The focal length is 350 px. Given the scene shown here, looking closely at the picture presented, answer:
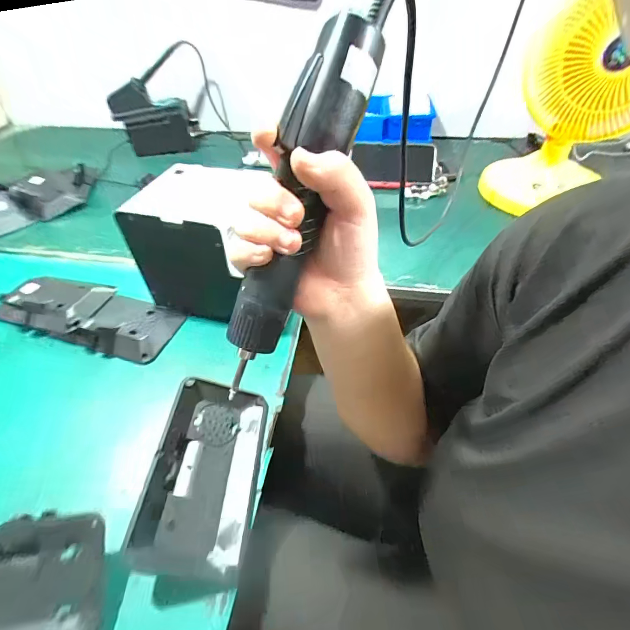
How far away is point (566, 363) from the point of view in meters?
0.207

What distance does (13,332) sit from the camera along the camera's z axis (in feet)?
1.455

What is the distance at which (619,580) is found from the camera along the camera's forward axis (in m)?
0.167

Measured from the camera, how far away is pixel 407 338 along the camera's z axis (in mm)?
380

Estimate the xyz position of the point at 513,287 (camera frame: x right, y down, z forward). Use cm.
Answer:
(13.4, -1.9, 24.1)

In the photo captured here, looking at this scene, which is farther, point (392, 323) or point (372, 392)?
point (372, 392)

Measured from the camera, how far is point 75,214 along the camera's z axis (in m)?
0.687

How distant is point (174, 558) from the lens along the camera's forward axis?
262mm

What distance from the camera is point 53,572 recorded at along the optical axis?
265mm

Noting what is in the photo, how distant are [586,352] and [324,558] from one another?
296 millimetres

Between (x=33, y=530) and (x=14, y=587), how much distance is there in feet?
0.133

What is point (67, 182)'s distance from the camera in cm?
72.5

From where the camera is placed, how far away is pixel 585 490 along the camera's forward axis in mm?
187

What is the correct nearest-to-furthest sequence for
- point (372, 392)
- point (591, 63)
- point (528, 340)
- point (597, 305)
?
point (597, 305) → point (528, 340) → point (372, 392) → point (591, 63)

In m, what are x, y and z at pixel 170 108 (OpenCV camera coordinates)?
(-0.337, -0.481, 0.808)

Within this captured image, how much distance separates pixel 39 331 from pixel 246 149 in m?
0.618

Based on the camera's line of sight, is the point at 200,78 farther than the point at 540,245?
Yes

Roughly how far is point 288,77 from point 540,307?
0.250m

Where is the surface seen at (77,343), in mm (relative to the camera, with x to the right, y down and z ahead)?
(-294, 35, 433)

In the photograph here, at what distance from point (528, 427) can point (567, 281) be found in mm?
91

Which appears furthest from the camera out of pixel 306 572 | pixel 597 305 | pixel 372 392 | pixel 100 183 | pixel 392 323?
pixel 100 183

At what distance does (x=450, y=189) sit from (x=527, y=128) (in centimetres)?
29.7

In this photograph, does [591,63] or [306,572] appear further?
[591,63]
